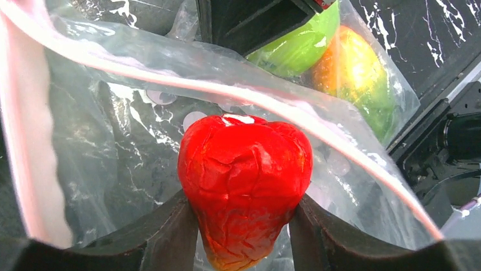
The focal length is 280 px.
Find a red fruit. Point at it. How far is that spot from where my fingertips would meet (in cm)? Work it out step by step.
Where the fingertips would meet: at (243, 190), depth ~ 14.9 cm
Red fruit: at (244, 160), depth ~ 10.2 cm
Forward = object depth - fingertip depth = 10.2 - 14.9 = -4.7 cm
Right of the fingertips ~ 0.1 cm
Down from the fingertips ~ -1.6 cm
Total distance = sqrt(forward**2 + right**2 + down**2) = sqrt((-4.7)**2 + 0.1**2 + (-1.6)**2) = 5.0 cm
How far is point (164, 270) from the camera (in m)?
0.079
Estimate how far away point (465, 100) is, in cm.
38.1
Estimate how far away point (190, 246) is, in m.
0.114
